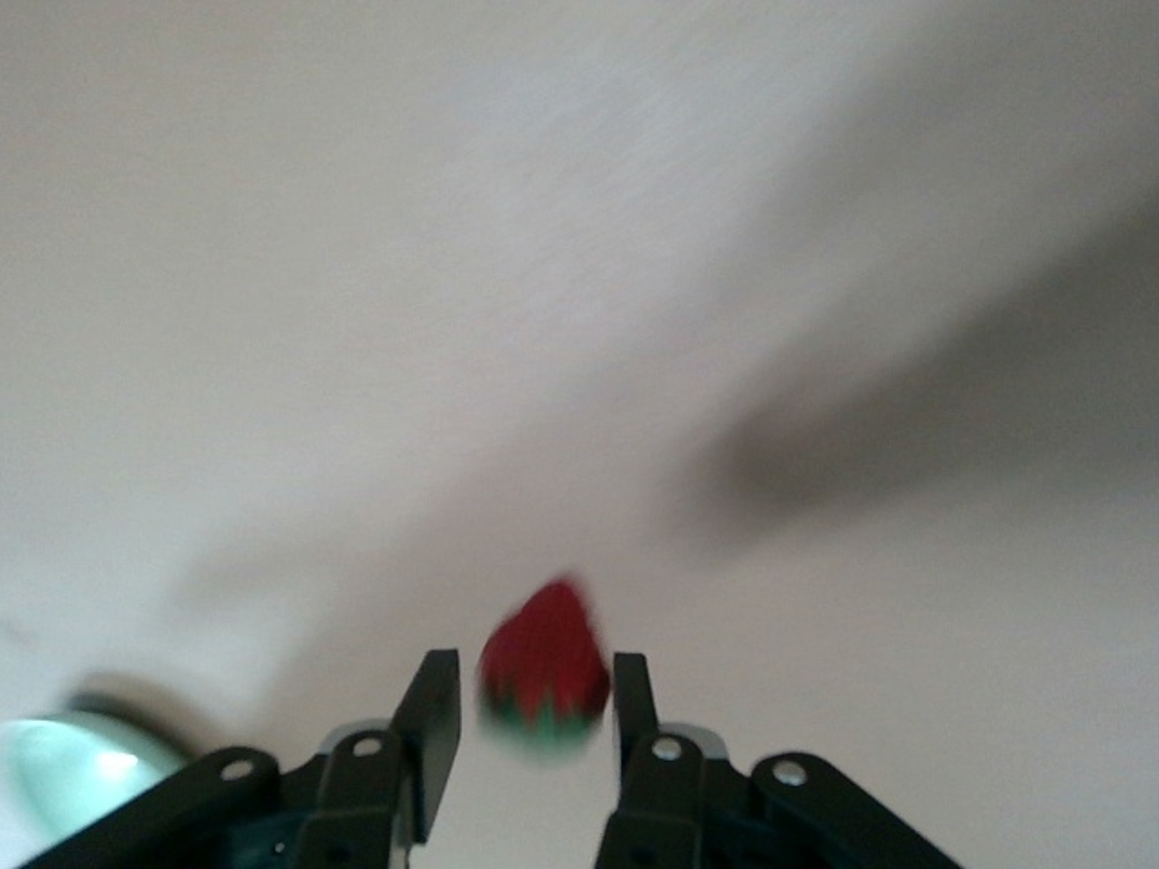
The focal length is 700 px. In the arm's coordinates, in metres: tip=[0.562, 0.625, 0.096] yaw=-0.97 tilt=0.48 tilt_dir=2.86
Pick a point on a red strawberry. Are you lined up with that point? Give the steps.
Red strawberry: at (540, 659)
Going straight down, the gripper lands at: (653, 501)
Offset right in the picture ≈ 0.004 m
Offset up in the picture ≈ 0.017 m, ignoring height (the point only appears below the landing spot because of the viewpoint)
Picture right, in the arm's axes = (cos(yaw), sin(yaw)) = (cos(-0.97), sin(-0.97)) = (0.565, -0.825)
Picture up, in the arm's axes = (-sin(yaw), cos(yaw)) = (0.825, 0.565)
Move = offset right × picture right + offset up × picture up = 0.004 × (0.565, -0.825) + 0.017 × (0.825, 0.565) = (0.016, 0.006) m
New position = tip + move = (0.562, 0.625) + (0.016, 0.006) = (0.578, 0.631) m
Distance to move = √(0.016² + 0.006²) = 0.017 m
Lined up (within 0.02 m)? 0.017 < 0.02, so yes
